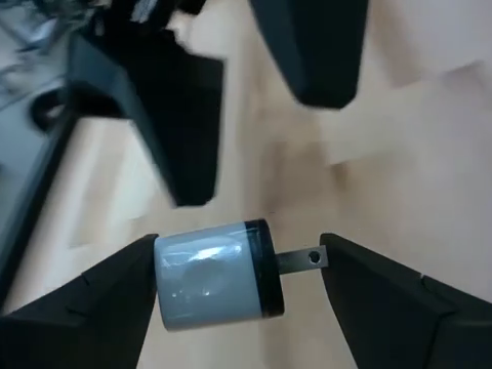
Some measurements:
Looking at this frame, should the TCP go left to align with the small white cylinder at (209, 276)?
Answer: Yes
